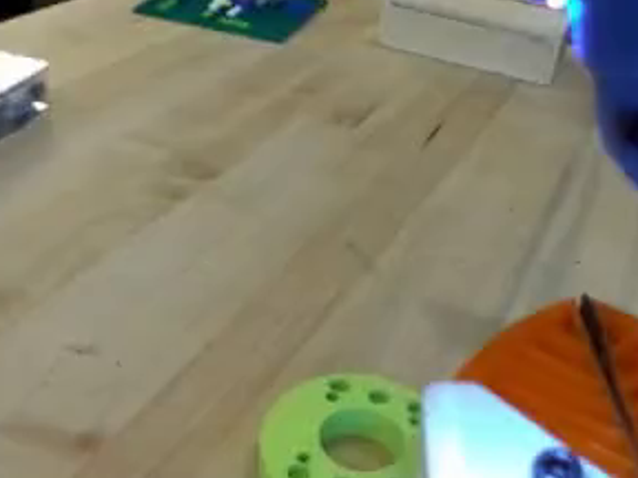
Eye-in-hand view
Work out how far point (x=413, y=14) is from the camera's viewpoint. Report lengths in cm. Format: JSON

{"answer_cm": 81.6}

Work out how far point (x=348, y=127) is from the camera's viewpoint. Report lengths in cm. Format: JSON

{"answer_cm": 67.0}

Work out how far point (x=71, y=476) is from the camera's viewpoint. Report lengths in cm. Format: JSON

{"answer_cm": 34.3}

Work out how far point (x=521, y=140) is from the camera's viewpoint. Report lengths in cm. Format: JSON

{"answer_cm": 68.5}

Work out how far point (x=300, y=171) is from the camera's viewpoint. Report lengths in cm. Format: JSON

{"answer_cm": 59.4}

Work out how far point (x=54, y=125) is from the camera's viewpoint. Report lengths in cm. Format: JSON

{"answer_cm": 62.2}

